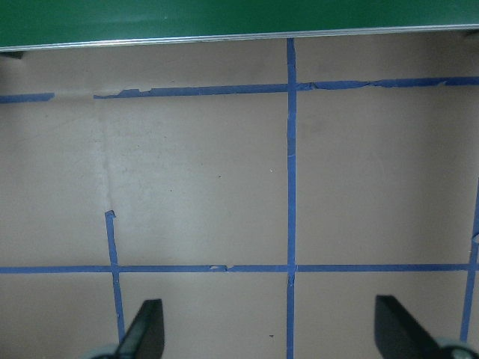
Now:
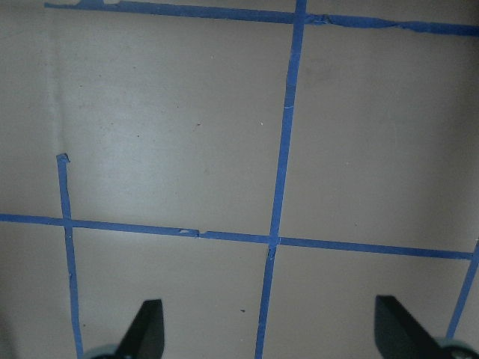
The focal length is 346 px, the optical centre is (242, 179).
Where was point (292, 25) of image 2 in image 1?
[287, 93]
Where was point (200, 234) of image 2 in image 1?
[228, 268]
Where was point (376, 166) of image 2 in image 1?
[371, 196]
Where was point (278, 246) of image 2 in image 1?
[296, 273]
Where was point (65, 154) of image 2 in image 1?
[112, 211]
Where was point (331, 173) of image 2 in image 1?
[334, 205]
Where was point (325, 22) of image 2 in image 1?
[313, 87]
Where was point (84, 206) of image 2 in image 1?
[128, 254]
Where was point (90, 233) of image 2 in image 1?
[134, 277]
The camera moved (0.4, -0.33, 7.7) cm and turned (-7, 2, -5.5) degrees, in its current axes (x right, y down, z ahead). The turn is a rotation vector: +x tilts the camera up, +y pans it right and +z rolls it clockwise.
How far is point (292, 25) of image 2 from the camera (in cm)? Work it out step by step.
In image 1: (287, 93)
Lens distortion: small
With the camera's turn undone = (287, 93) rotated by (7, -2, 5.5) degrees = (287, 51)
Shift in y = 51 - 25 = 26 px
Pixels from centre = 51 - 179 = -128 px
Depth = (focal length × move down - pixels from centre × move ahead) / shift = (346 × (-0.33) - (-128) × 7.7) / 26 = (-114.18 - (-985.6)) / 26 = 871.42 / 26 = 33.5 cm
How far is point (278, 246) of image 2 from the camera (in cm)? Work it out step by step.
In image 1: (296, 273)
Lens distortion: small
With the camera's turn undone = (296, 273) rotated by (7, -2, 5.5) degrees = (275, 233)
Shift in y = 233 - 246 = -13 px
Pixels from centre = 233 - 179 = 54 px
Depth = (focal length × move down - pixels from centre × move ahead) / shift = (346 × (-0.33) - 54 × 7.7) / (-13) = (-114.18 - 415.8) / (-13) = -529.98 / (-13) = 40.8 cm
